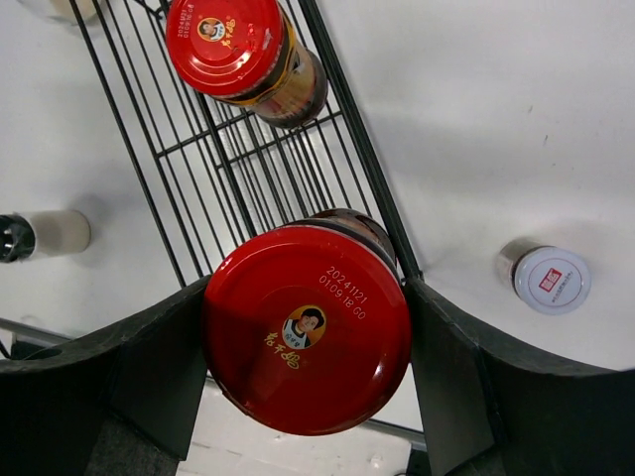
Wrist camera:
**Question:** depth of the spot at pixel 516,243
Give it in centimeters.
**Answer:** 44.1 centimeters

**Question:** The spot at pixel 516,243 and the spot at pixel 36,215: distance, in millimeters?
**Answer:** 589 millimeters

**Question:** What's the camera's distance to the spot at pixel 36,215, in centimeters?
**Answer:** 49.2 centimeters

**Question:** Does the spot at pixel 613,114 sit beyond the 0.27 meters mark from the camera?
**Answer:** yes

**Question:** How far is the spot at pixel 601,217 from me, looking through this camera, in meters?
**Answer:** 0.420 meters

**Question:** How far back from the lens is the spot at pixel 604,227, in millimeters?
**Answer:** 420 millimeters

